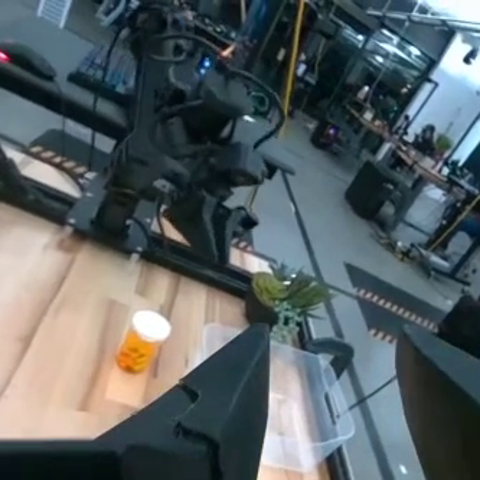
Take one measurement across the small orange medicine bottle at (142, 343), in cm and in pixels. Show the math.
Physical size ≈ 7.4 cm
Edge pixels: (132, 371), (155, 313)
Size in the image = √((155 − 132)² + (371 − 313)²) = 62 px
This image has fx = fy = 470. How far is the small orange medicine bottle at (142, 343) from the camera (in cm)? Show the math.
Depth = focal length × physical size / size in the image = 470 × 7.4 / 62 = 56.1 cm
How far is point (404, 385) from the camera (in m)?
0.10
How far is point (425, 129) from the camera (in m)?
5.63
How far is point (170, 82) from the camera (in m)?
0.59
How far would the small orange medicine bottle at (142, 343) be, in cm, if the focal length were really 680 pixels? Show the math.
Depth = focal length × physical size / size in the image = 680 × 7.4 / 62 = 81.2 cm
